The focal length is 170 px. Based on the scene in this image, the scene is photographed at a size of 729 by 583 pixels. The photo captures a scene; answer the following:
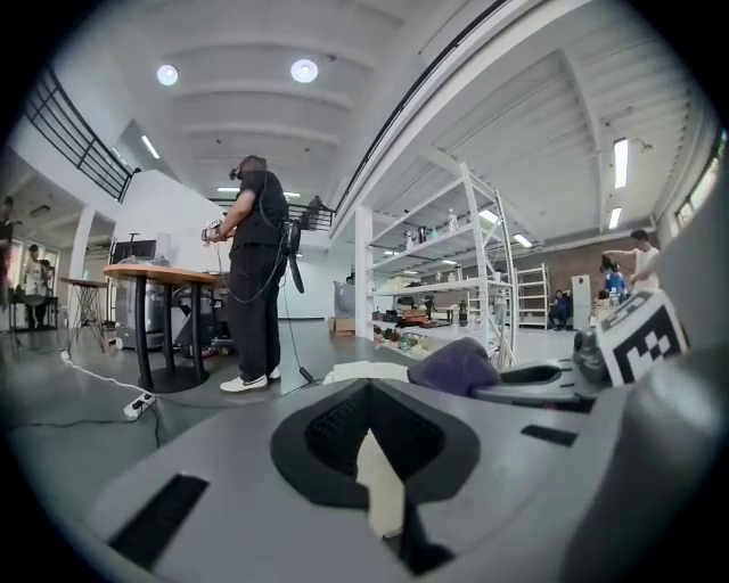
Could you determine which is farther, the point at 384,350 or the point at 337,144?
the point at 337,144

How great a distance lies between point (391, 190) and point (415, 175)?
20.86 inches

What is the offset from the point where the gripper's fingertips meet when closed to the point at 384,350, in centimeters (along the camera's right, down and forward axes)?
(20.1, 63.9, 191.0)

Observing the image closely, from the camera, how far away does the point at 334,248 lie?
5.32 metres

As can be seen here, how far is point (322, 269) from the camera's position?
19.627 ft

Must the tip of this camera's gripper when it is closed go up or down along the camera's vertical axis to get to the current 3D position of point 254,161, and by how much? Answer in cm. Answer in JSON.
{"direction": "up", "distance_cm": 101.4}

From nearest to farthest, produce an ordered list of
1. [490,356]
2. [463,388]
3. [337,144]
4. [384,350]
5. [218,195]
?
1. [463,388]
2. [490,356]
3. [384,350]
4. [337,144]
5. [218,195]

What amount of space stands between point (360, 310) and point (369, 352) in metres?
0.96

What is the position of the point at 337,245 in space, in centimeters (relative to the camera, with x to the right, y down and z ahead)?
(-88.2, -143.4, 502.3)

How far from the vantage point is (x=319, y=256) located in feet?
19.47

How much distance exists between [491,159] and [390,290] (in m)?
2.48

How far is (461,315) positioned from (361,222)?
220.4cm

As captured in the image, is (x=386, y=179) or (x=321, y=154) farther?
(x=321, y=154)

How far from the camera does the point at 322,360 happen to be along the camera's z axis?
162.7 centimetres

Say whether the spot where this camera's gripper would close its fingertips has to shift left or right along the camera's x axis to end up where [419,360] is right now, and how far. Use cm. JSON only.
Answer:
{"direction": "right", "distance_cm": 59.7}

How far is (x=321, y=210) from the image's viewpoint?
5.07m

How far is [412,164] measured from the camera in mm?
2101

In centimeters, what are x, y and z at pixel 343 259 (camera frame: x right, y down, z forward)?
(-88.8, -127.7, 633.9)

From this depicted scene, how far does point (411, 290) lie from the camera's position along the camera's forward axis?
173.9 centimetres

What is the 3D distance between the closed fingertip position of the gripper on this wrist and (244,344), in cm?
109.0

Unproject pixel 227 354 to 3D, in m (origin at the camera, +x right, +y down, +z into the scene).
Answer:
(-1.502, 0.664, 1.493)

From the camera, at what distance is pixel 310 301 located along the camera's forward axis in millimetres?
5735

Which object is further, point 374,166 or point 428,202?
point 374,166

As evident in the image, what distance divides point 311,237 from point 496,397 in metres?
5.33

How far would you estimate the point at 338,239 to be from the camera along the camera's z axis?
4.57 meters

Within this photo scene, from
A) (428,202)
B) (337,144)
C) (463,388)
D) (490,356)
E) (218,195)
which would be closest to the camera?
(463,388)

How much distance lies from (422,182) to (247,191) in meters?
2.64
